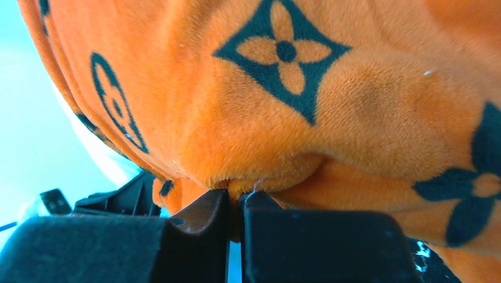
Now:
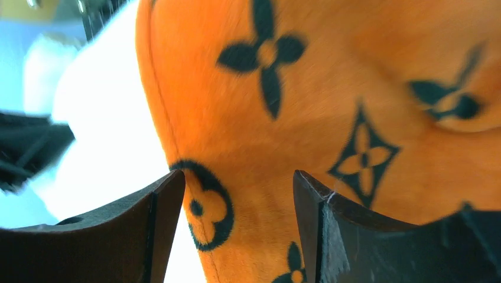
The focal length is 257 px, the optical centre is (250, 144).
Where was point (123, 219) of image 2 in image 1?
on the gripper
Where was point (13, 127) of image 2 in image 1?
moved
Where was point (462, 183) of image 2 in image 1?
out of view
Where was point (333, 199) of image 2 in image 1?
on the gripper
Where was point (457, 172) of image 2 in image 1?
out of view
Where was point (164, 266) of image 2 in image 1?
on the gripper
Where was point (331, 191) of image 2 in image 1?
on the gripper
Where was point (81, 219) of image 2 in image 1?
on the gripper
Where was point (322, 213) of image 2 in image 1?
on the gripper
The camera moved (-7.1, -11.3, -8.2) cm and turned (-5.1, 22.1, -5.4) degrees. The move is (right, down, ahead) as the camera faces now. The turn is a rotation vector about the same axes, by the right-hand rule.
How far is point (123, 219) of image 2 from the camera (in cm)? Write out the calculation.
In image 1: it moves with the camera, so can't triangulate
Estimated depth: about 7.7 cm
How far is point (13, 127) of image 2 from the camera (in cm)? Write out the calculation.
In image 1: it moved, so can't triangulate
Estimated depth: about 27.0 cm
